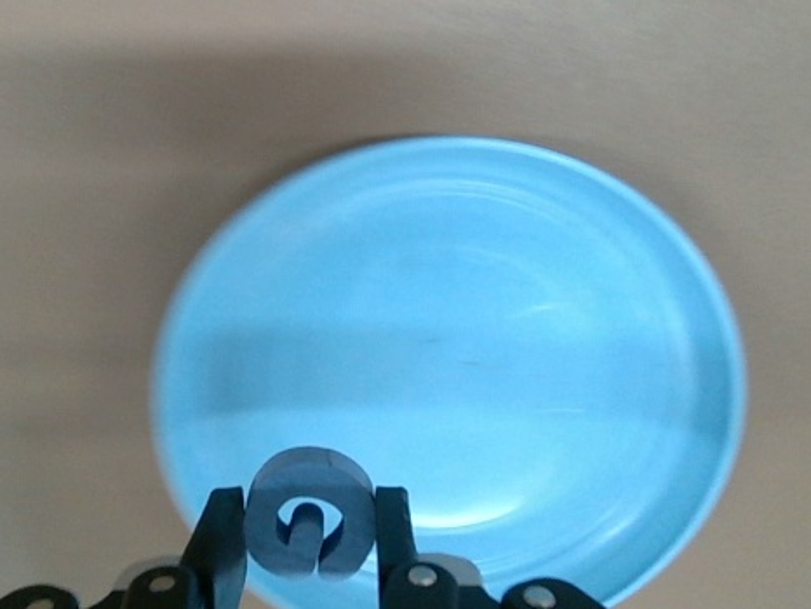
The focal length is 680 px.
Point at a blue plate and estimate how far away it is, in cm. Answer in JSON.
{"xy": [474, 315], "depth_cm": 23.8}
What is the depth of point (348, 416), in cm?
25.2
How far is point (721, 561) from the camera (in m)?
0.269
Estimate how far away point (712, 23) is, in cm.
20.7
